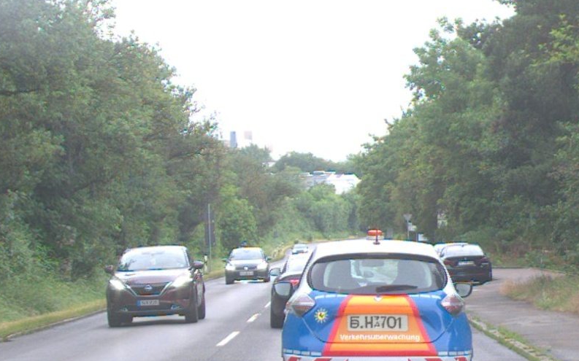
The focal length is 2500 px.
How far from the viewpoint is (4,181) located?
6609 cm

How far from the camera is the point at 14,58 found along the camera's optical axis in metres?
51.5

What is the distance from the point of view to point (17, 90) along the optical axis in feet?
181

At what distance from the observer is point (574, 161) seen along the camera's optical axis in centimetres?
5863

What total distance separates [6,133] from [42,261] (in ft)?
37.5

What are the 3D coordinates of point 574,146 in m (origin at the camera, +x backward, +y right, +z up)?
(-59.69, 6.82, 0.80)

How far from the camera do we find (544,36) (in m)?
59.2

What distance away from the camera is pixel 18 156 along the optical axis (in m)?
67.6

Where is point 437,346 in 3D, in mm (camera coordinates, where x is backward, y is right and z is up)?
(-21084, 1250, -1397)

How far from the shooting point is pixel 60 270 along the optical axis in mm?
77995

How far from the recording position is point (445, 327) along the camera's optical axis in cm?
2113

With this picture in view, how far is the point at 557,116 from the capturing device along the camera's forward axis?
6446 cm

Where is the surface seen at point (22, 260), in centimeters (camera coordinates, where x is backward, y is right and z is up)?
(-6550, -696, -209)
